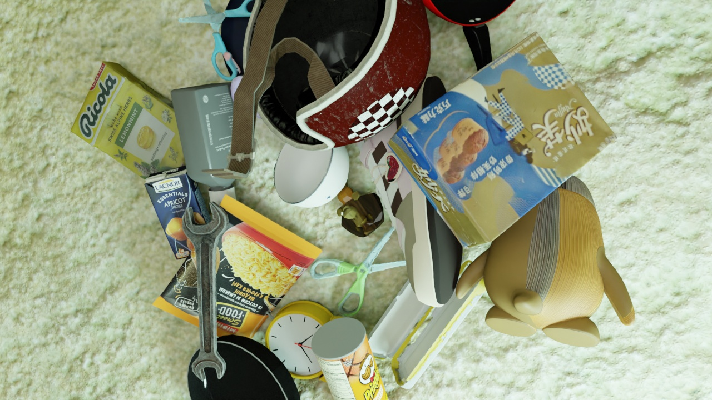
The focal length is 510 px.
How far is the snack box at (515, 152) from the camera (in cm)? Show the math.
Endpoints: (425, 196), (577, 84)
Real size: about 21.4 cm
Size in pixels = sqrt((577 - 425)^2 + (196 - 84)^2) = 189 px
Depth = focal length * real size / size in pixels = 510 * 21.4 / 189 = 57.7 cm
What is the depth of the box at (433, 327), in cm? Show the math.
Endpoints: (482, 281), (400, 386)
Real size: about 18.7 cm
Size in pixels = sqrt((482 - 400)^2 + (386 - 281)^2) = 133 px
Depth = focal length * real size / size in pixels = 510 * 18.7 / 133 = 71.7 cm
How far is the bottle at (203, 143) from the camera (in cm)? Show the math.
Endpoints: (199, 85), (219, 203)
Real size: about 16.7 cm
Size in pixels = sqrt((219 - 199)^2 + (203 - 85)^2) = 120 px
Depth = focal length * real size / size in pixels = 510 * 16.7 / 120 = 71.0 cm
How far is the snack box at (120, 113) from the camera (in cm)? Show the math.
Endpoints: (85, 97), (184, 161)
Real size: about 17.3 cm
Size in pixels = sqrt((184 - 85)^2 + (161 - 97)^2) = 118 px
Depth = focal length * real size / size in pixels = 510 * 17.3 / 118 = 74.8 cm
